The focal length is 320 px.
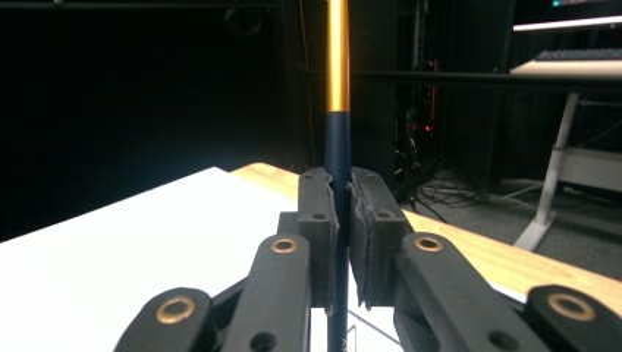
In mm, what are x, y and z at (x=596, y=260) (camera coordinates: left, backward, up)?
(-1105, -1225, -327)

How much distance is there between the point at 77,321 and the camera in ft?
0.941

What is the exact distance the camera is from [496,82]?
0.847 meters

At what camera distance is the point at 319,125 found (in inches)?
59.18

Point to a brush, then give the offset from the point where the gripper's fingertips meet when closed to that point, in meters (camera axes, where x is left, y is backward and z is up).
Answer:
(338, 132), offset (0.000, 0.015, 0.020)

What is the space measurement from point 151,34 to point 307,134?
735mm

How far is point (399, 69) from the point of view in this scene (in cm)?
173.4

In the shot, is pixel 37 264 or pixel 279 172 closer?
pixel 37 264

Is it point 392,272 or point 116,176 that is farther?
point 116,176

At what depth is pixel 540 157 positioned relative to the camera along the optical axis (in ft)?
5.568

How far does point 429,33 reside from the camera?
1732mm

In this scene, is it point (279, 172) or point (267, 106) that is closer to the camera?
point (279, 172)

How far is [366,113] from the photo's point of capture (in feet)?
5.064

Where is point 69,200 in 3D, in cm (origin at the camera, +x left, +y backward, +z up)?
(70.2, -92.3, -7.1)

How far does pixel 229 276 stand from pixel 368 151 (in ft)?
4.466

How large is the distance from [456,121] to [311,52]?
90.9 centimetres

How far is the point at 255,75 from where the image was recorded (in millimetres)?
1328

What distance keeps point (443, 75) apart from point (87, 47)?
1.030m
